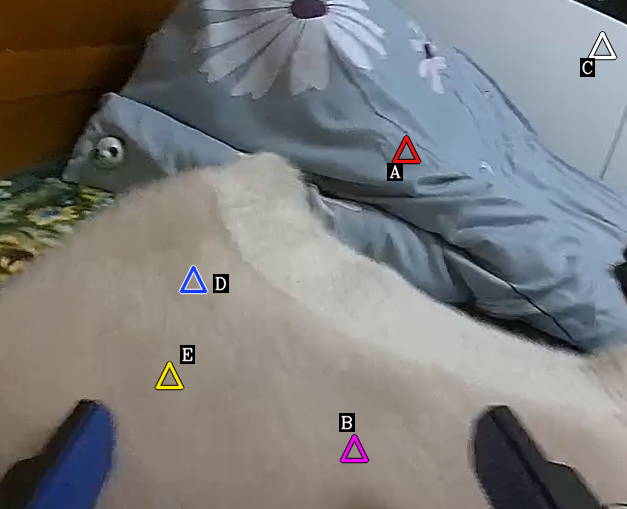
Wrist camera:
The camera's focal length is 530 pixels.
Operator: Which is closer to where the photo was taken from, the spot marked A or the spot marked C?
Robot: the spot marked A
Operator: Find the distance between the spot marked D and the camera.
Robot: about 7.0 in
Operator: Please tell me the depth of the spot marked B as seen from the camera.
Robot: about 5.2 in
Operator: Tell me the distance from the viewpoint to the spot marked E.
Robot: about 5.2 in
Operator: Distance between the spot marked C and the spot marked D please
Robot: about 69.1 in
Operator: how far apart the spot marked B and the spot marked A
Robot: about 15.1 in
